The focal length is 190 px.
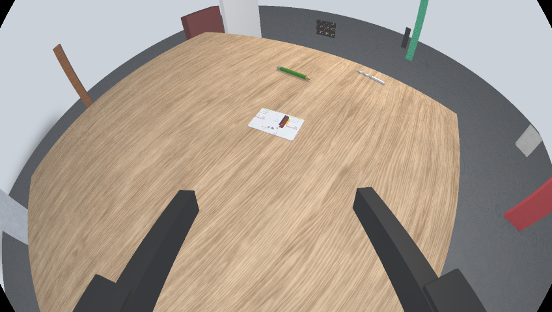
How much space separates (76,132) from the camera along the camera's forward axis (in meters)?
0.388

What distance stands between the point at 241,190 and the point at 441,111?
0.496m

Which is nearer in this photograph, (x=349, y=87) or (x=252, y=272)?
(x=252, y=272)

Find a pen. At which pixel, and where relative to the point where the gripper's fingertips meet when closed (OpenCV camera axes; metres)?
(293,73), offset (0.041, -0.222, 0.308)

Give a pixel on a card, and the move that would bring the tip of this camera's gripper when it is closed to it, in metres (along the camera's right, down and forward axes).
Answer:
(276, 123), offset (0.002, -0.082, 0.216)

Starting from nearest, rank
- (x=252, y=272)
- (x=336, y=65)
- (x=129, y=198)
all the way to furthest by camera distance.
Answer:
(x=252, y=272)
(x=129, y=198)
(x=336, y=65)

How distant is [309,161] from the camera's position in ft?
0.904

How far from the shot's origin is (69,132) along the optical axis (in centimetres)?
39.9

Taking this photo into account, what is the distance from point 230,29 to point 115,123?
6.157 feet

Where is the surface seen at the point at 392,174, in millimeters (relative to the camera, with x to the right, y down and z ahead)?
(178, 28, 252)

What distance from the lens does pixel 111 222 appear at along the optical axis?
0.220 meters

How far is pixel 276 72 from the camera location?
43.5 centimetres

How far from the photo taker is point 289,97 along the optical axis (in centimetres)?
37.0

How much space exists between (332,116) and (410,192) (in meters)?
0.189

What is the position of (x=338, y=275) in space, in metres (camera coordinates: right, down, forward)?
(0.072, 0.137, 0.180)

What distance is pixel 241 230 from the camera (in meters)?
0.220

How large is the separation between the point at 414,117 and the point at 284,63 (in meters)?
0.351

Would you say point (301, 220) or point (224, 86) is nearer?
point (301, 220)

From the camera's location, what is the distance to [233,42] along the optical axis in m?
0.601
